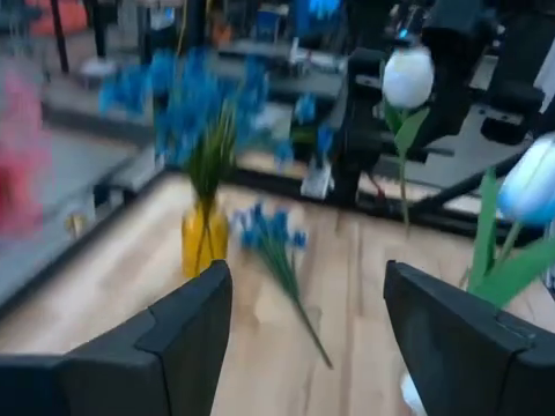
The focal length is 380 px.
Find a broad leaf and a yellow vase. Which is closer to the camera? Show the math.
Broad leaf: at (517, 272), depth ≈ 20.1 cm
Yellow vase: at (202, 238), depth ≈ 49.8 cm
Compare the depths: 20.1 < 49.8
Closer: broad leaf
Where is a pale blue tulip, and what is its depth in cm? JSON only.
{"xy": [542, 180], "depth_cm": 19.3}
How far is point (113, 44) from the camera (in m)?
4.251
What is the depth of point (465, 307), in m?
0.075
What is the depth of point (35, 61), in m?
4.282
